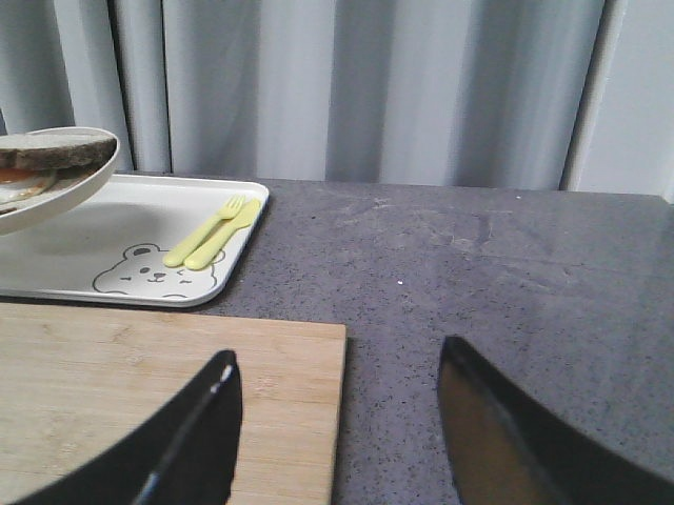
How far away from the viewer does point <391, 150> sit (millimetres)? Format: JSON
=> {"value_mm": 726}
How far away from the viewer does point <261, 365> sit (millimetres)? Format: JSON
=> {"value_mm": 376}
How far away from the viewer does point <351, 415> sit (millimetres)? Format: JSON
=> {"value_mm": 357}
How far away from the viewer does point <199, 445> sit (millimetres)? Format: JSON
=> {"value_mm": 81}
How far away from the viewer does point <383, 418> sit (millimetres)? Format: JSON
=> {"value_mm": 355}
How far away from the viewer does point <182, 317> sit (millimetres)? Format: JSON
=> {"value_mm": 422}
